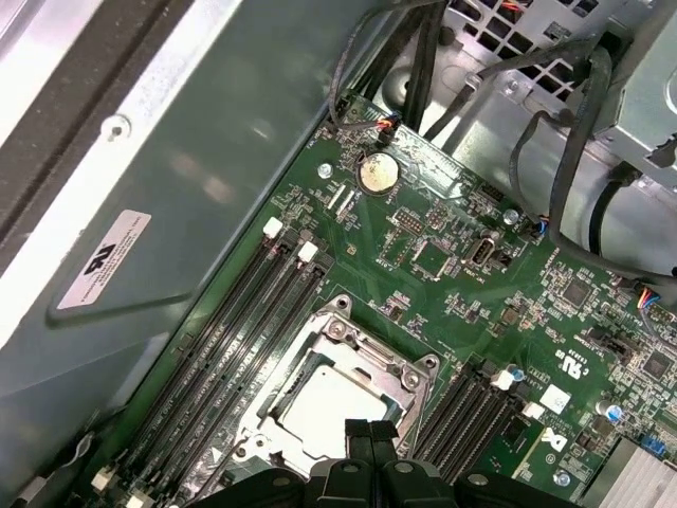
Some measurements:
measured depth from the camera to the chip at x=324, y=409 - 210 mm.
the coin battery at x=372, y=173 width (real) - 22 mm.
